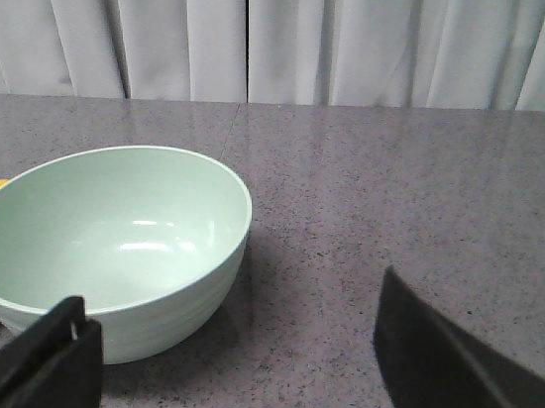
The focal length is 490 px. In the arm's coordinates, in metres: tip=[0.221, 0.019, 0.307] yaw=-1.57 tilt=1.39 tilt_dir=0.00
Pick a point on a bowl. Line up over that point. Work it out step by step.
Bowl: at (134, 229)
Spot straight below the gripper: below the image
Offset right in the image ≈ -0.094 m
Offset up in the image ≈ 0.275 m
Image right, in the arm's axes = (cos(yaw), sin(yaw)) = (cos(-1.57), sin(-1.57)) = (0.001, -1.000)
Image up, in the arm's axes = (-sin(yaw), cos(yaw)) = (1.000, 0.001)
Move = offset right * image right + offset up * image up = -0.094 * (0.001, -1.000) + 0.275 * (1.000, 0.001) = (0.275, 0.094) m
Goal = tip + move = (0.221, 0.019) + (0.275, 0.094) = (0.496, 0.113) m
Length of the move = sqrt(0.275^2 + 0.094^2) = 0.291 m
Lined up already (within 0.02 m)? 0.291 >= 0.02, so no
